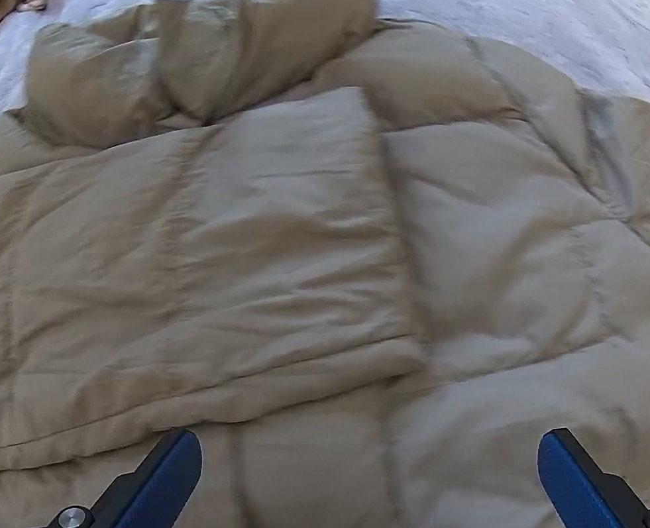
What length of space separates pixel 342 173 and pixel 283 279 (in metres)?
0.064

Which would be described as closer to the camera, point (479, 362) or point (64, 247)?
point (479, 362)

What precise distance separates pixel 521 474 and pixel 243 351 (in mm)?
134

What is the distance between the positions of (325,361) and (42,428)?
0.516 ft

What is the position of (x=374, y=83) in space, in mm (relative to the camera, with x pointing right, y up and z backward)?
(27, 110, -231)

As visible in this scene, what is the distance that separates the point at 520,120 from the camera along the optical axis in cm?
22.7

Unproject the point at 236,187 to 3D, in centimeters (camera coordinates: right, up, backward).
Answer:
(-4.8, 4.1, -21.5)

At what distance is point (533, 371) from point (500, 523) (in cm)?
6.8

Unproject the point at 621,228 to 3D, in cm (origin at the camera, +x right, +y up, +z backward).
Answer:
(16.0, 2.5, -18.2)

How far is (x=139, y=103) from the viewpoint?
0.209 m

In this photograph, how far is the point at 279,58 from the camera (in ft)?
0.715

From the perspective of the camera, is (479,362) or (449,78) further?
(449,78)

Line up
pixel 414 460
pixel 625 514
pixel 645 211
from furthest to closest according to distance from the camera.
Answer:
pixel 645 211, pixel 414 460, pixel 625 514

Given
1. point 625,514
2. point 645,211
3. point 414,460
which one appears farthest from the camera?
point 645,211

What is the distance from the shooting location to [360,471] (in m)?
0.151

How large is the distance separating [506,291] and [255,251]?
0.122 m

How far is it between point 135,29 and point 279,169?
0.536 ft

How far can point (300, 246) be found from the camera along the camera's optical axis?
0.657ft

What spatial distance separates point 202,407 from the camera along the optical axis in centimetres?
17.0

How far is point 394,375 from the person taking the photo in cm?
16.9

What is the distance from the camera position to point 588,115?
0.762ft

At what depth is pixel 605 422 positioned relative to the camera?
0.141 m

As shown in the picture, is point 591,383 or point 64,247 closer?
point 591,383
